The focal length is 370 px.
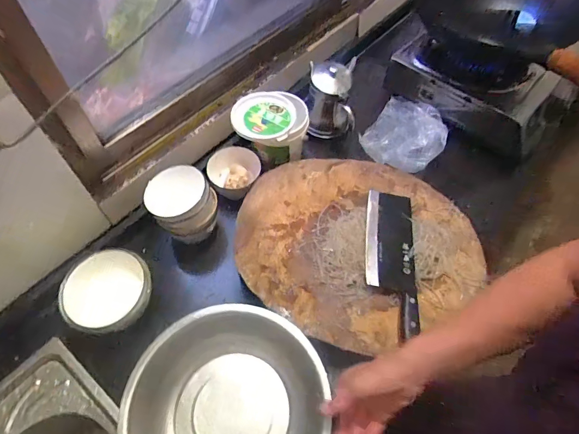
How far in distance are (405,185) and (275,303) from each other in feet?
1.127

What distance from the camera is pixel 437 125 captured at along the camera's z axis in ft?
2.577

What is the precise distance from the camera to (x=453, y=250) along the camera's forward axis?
62.6 centimetres

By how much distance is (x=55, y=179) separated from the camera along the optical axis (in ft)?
1.933

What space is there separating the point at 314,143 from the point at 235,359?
0.512 meters

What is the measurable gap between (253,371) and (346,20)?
855 millimetres

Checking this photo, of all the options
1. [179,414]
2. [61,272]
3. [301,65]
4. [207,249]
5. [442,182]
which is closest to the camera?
[179,414]

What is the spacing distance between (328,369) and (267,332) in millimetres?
111

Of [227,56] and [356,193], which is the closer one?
[356,193]

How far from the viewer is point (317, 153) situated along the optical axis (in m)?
0.896

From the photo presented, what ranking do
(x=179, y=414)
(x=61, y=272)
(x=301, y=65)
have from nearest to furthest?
(x=179, y=414) → (x=61, y=272) → (x=301, y=65)

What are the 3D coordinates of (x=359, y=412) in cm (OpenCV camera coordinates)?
(9.1, 25.3, 48.1)

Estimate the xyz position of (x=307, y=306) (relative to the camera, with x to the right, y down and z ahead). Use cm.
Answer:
(2.9, 14.1, 58.8)

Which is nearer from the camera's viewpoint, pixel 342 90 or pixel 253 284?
pixel 253 284

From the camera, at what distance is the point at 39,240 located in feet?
2.020

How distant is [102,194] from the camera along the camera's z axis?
2.126 feet

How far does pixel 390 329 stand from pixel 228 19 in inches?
32.08

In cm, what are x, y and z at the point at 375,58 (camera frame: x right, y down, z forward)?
(23.7, -43.4, 102.0)

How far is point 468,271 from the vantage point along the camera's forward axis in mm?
614

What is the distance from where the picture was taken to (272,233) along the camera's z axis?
0.661m

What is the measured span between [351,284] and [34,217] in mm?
524

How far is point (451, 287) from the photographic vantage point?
603mm

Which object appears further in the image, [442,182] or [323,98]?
[442,182]
